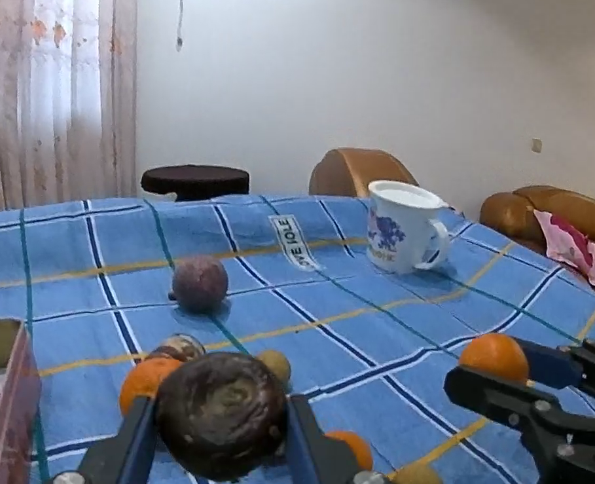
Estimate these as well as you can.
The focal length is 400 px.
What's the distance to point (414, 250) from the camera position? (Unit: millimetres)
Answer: Point (414, 250) has a depth from the camera of 486 mm.
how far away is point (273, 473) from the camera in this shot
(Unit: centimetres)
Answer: The estimated depth of point (273, 473) from the camera is 18.2 cm.
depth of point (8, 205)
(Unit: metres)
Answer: Seen from the camera, point (8, 205) lies at a depth of 1.231 m.
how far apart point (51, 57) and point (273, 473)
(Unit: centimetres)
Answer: Between point (51, 57) and point (273, 473), the distance is 191.1 cm.
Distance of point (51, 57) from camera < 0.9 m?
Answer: nope
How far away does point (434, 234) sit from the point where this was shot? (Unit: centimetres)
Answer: The distance from the camera to point (434, 234) is 46.8 cm.
